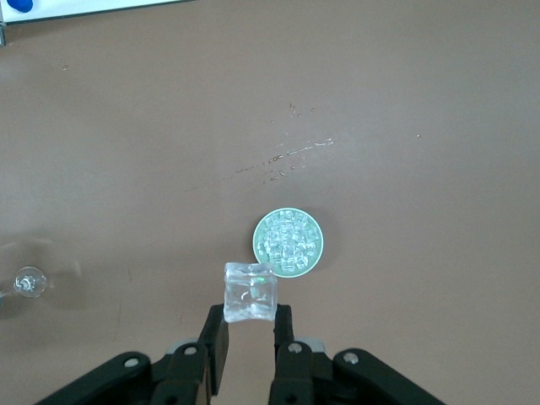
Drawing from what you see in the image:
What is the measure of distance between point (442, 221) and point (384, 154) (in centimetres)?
18.1

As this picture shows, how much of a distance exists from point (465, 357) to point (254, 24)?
2.662 ft

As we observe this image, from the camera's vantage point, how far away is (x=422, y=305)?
674 mm

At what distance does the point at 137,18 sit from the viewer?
2.135 feet

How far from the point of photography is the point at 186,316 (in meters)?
0.69

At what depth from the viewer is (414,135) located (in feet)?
2.14

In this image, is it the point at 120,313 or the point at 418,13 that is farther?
the point at 120,313

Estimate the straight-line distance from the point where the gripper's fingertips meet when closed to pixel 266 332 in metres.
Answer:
0.56

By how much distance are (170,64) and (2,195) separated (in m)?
0.45

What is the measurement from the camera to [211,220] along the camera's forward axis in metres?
0.67

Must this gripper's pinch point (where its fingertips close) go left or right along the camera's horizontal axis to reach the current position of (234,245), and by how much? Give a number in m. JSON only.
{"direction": "left", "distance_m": 0.065}

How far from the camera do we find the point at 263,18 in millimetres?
645

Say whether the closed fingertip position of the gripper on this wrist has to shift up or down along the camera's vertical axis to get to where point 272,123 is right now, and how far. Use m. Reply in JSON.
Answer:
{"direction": "up", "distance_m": 0.221}

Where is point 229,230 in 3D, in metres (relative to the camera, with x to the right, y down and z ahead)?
(-0.088, 0.055, 0.674)

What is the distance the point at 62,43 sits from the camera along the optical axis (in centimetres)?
65.8

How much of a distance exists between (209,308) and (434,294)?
46.8 cm

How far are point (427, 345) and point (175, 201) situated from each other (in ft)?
1.98

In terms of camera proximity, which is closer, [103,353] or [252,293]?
[252,293]

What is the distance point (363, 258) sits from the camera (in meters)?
0.67

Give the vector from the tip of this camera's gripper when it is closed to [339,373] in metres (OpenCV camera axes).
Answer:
(0.033, -0.004, -0.058)

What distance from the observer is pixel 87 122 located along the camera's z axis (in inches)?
26.25

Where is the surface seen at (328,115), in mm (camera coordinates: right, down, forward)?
(114, -178, 654)

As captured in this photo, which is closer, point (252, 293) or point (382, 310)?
point (252, 293)

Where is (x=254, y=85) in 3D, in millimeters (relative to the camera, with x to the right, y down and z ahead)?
(-35, -237, 654)

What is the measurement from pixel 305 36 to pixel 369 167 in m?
0.29

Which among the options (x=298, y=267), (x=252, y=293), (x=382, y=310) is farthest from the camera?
(x=382, y=310)

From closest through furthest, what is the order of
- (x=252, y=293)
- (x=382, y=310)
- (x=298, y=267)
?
1. (x=252, y=293)
2. (x=298, y=267)
3. (x=382, y=310)
